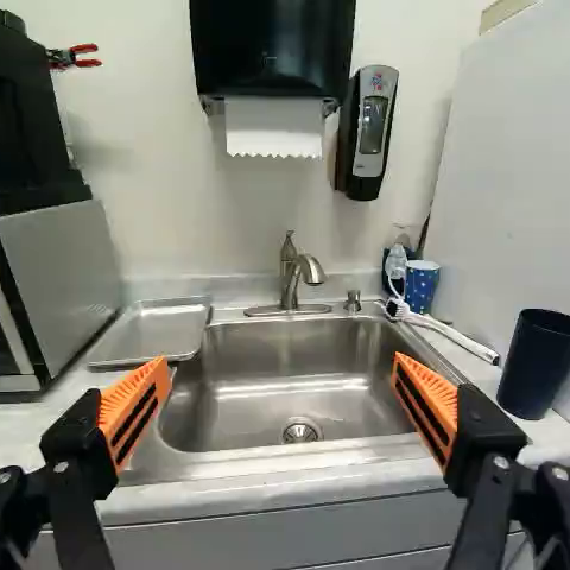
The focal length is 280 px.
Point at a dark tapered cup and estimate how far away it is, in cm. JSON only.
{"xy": [543, 362], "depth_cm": 41.6}
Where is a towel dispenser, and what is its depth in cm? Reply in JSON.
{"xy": [274, 49], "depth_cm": 50.1}
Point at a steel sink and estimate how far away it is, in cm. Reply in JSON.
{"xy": [291, 367], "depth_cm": 83.0}
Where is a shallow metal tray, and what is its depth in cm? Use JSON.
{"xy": [154, 331], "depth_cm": 72.5}
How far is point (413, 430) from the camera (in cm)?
62.8
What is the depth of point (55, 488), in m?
0.10
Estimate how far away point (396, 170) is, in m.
0.81
